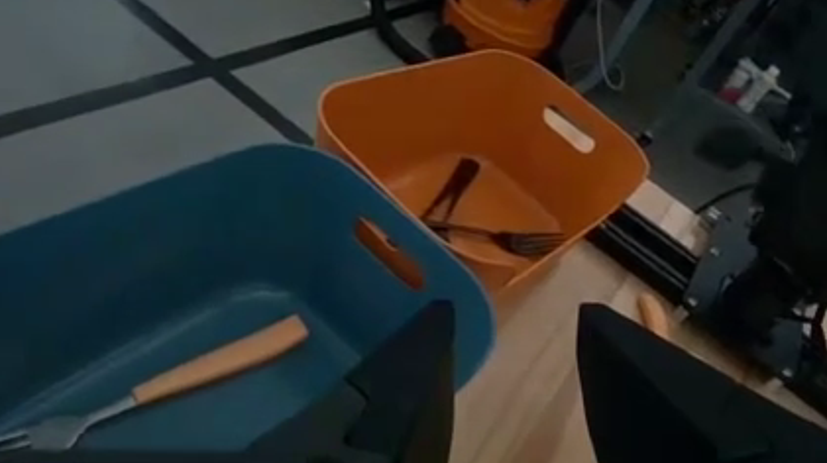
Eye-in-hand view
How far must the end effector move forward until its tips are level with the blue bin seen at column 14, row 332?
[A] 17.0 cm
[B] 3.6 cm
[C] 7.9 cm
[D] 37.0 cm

[A] 17.0 cm

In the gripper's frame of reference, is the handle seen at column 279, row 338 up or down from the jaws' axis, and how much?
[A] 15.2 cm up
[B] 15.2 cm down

[B] 15.2 cm down

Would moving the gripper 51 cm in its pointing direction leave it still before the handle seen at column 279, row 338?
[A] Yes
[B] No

[B] No

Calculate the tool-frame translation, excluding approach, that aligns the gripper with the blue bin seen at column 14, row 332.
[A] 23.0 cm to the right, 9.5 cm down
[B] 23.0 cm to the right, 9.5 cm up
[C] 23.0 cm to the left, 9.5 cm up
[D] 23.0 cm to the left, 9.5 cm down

[D] 23.0 cm to the left, 9.5 cm down

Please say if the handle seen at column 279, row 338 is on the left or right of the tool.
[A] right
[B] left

[B] left

